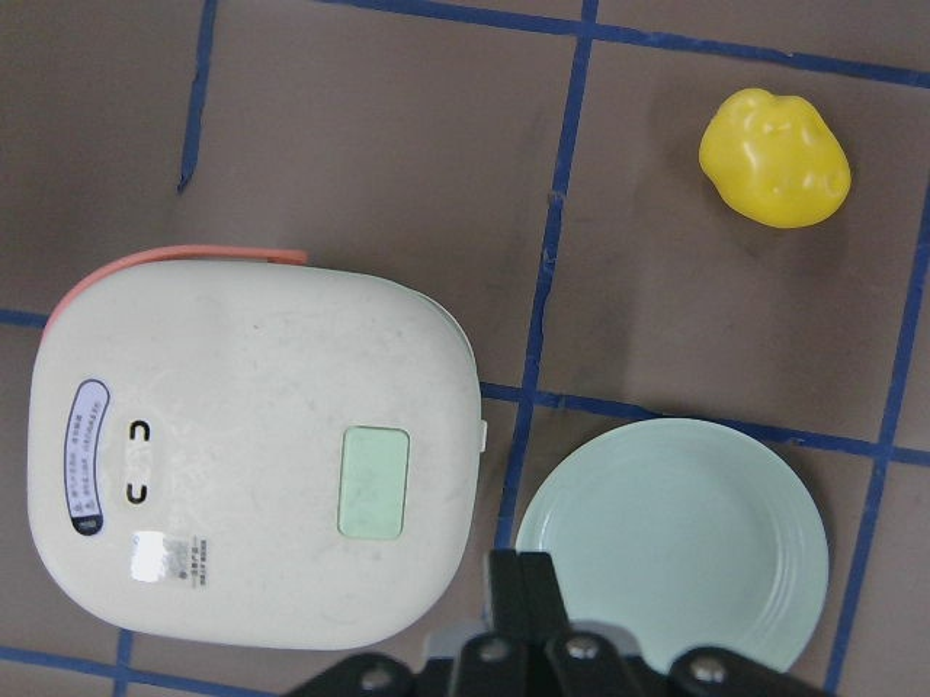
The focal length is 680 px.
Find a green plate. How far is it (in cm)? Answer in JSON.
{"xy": [683, 536], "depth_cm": 44.1}
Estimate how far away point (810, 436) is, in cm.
44.1
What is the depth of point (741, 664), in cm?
10.7
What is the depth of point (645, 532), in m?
0.44
